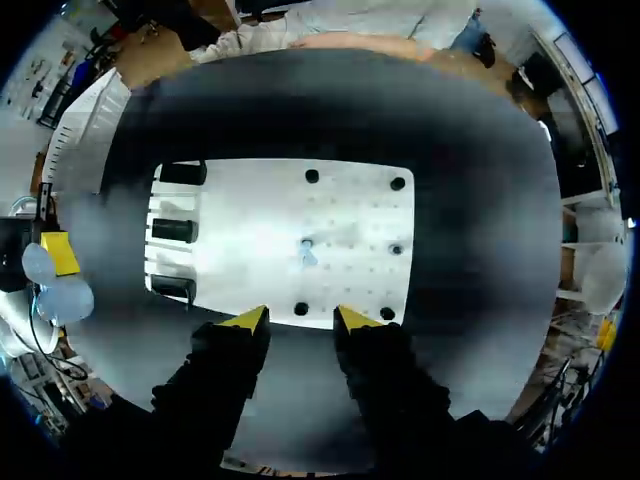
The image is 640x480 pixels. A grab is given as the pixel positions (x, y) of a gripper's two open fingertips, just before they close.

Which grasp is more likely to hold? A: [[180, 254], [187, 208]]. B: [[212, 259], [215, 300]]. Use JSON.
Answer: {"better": "A", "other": "misses"}

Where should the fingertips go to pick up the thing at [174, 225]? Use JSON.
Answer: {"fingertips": [[180, 251], [184, 210]]}

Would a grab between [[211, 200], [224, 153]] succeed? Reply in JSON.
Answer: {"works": false, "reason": "slips"}

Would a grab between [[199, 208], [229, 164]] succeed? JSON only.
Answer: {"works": false, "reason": "misses"}

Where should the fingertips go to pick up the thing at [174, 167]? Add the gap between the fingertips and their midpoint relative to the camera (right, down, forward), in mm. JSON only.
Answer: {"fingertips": [[185, 196], [193, 157]], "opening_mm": 44, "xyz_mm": [-129, -62, 198]}

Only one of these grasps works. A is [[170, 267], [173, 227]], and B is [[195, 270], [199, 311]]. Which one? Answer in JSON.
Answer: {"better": "B", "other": "misses"}

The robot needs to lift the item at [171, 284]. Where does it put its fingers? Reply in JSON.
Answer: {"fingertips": [[180, 266], [180, 305]]}

